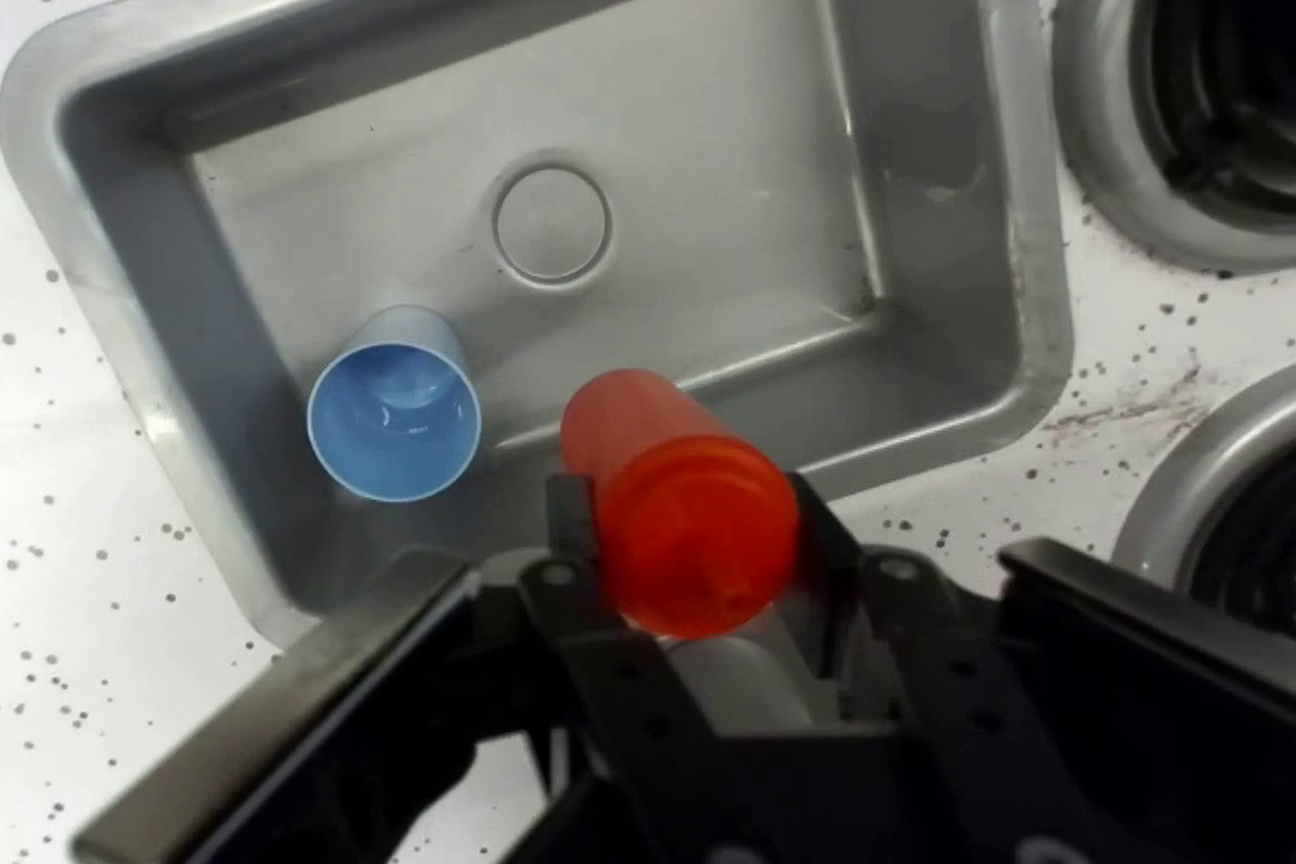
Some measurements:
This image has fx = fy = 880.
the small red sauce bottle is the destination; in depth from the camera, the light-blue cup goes closer
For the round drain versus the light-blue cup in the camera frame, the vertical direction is up.
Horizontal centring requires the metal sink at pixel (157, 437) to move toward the right.
